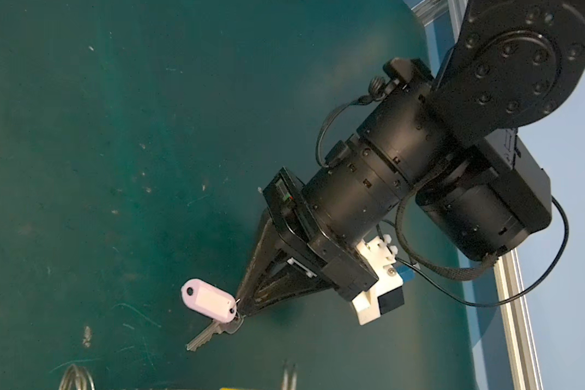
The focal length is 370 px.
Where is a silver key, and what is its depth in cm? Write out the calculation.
Position in the image: (218, 328)
Opposite edges: (190, 341), (243, 316)
Size in pixels = √((243 - 190)² + (341 - 316)²) = 59 px
Physical size ≈ 4.3 cm
Distance = focal length × physical size / size in pixels = 370 × 4.3 / 59 = 27.0 cm
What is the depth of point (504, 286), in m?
0.535
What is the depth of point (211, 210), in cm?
30.6
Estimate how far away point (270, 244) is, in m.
0.256
